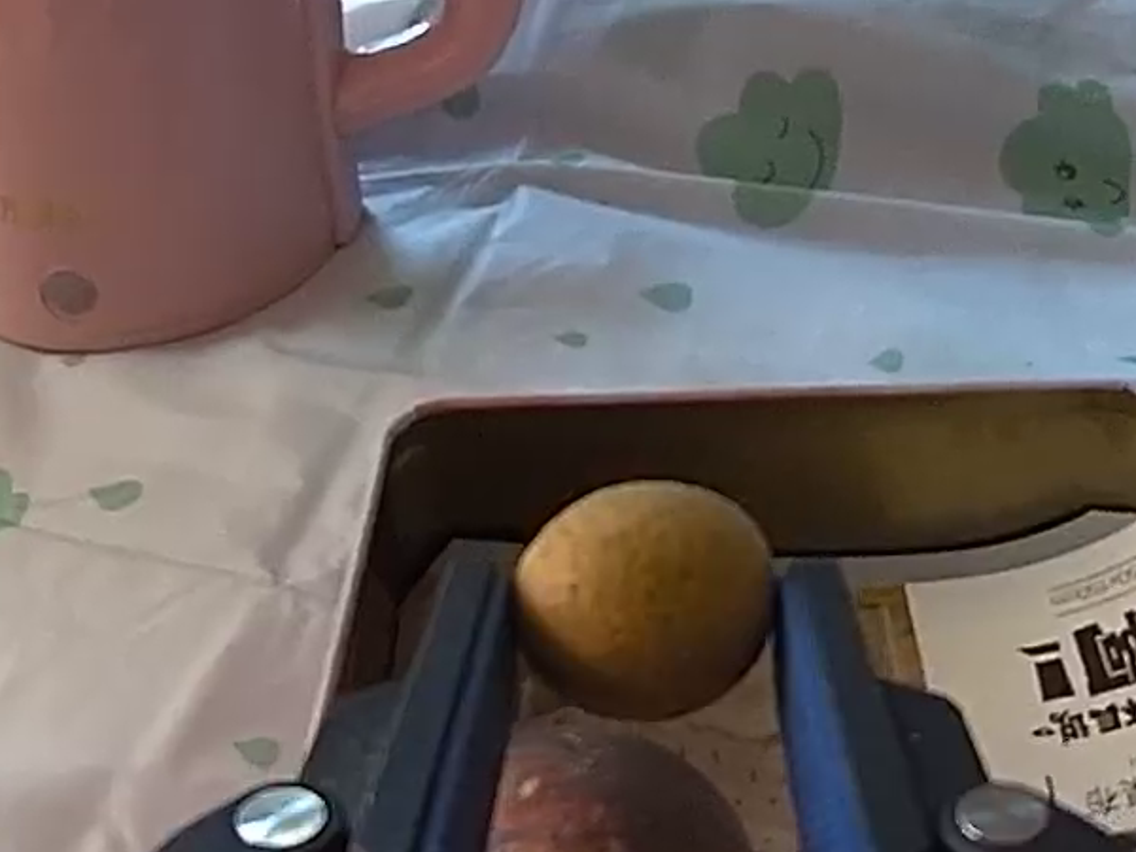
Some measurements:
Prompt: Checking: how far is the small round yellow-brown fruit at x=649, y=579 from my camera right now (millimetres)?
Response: The camera is 110 millimetres from the small round yellow-brown fruit at x=649, y=579.

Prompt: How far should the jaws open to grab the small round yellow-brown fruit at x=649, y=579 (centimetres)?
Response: 2.5 centimetres, roughly.

